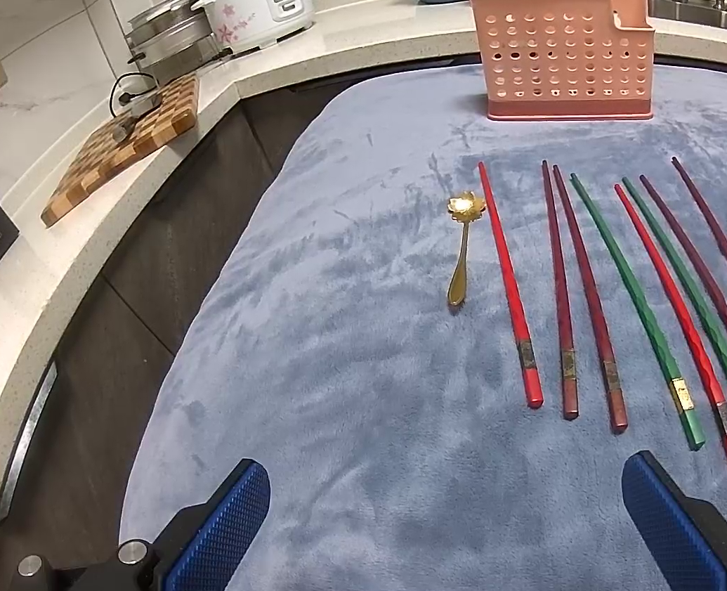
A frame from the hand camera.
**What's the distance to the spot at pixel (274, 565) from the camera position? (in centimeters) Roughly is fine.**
roughly 19 cm

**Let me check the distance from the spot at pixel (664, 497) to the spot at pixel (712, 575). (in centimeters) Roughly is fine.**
roughly 3 cm

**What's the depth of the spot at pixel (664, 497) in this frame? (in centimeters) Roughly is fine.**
roughly 7 cm

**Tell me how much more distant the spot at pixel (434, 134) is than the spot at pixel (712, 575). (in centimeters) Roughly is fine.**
roughly 38 cm

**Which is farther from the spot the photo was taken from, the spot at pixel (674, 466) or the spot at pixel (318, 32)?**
the spot at pixel (318, 32)

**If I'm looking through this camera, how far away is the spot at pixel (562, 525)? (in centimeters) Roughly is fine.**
roughly 16 cm

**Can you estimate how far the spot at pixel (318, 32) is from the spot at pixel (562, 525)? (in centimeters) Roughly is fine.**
roughly 95 cm

